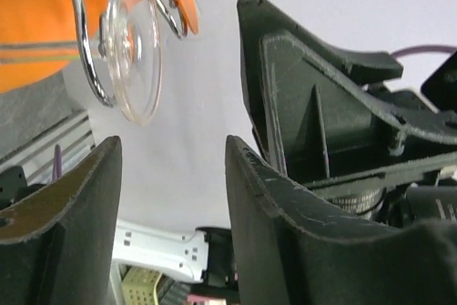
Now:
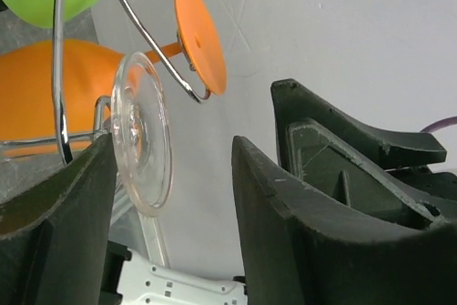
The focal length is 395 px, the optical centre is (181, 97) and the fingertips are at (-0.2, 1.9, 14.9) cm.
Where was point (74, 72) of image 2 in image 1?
[49, 4]
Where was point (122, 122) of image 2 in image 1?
[115, 35]
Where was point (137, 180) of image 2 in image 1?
[127, 92]
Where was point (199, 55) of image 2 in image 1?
out of view
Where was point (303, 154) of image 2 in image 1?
[277, 68]
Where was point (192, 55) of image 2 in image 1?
out of view
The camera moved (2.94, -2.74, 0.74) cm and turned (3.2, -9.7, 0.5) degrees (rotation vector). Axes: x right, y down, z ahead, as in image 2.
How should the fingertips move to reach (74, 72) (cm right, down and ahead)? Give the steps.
Same point in image 1: (49, 4)
Lens distortion: small
With the camera's turn undone = (49, 4) rotated by (-3.2, 9.7, -0.5) degrees = (120, 31)
Shift in x = 120 − 74 = 46 px
Pixels from centre = 120 − 181 = -61 px
Depth = (focal length × move right − pixels from centre × move ahead) / shift = (395 × 2.94 − (-61) × 0.74) / 46 = (1161.3 − (-45.14)) / 46 = 1206.44 / 46 = 26.2 cm
Right of the camera = (x − centre x) × depth / focal length = (74 − 181) × 26.2 / 395 = -7.1 cm
Down from the camera = (y − centre y) × depth / focal length = (72 − 97) × 26.2 / 395 = -1.7 cm
Offset = (right, down, depth) − fingertips = (-7.1, -1.7, 26.2) − (-0.2, 1.9, 14.9) = (-6.9, -3.6, 11.3) cm
Is that point where the fingertips would close? no
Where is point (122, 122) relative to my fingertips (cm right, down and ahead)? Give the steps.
Same point in image 1: (115, 35)
Lens distortion: small
With the camera's turn undone = (115, 35) rotated by (-3.2, 9.7, -0.5) degrees = (182, 58)
Shift in y = 58 − 122 = -64 px
Pixels from centre = 58 − 97 = -39 px
Depth = (focal length × move down − pixels from centre × move ahead) / shift = (395 × (-2.74) − (-39) × 0.74) / (-64) = (-1082.3 − (-28.86)) / (-64) = -1053.44 / (-64) = 16.5 cm
Right of the camera = (x − centre x) × depth / focal length = (122 − 181) × 16.5 / 395 = -2.5 cm
Down from the camera = (y − centre y) × depth / focal length = (122 − 97) × 16.5 / 395 = 1.0 cm
Offset = (right, down, depth) − fingertips = (-2.5, 1.0, 16.5) − (-0.2, 1.9, 14.9) = (-2.3, -0.9, 1.6) cm
Is that point where the fingertips would close? no
